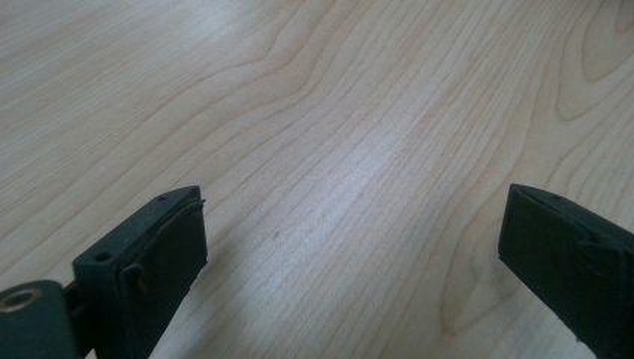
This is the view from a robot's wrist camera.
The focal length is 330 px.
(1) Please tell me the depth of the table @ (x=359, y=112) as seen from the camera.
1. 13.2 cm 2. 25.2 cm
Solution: 1
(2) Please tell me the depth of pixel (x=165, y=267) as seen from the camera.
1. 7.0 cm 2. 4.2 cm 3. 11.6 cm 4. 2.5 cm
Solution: 1
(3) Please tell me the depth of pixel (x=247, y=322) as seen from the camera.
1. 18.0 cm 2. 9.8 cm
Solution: 2
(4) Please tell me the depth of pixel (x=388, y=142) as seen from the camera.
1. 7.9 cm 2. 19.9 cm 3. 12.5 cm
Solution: 3
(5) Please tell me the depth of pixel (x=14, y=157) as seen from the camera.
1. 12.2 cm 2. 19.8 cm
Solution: 1
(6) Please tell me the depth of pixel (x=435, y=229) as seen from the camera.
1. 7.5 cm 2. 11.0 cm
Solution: 2
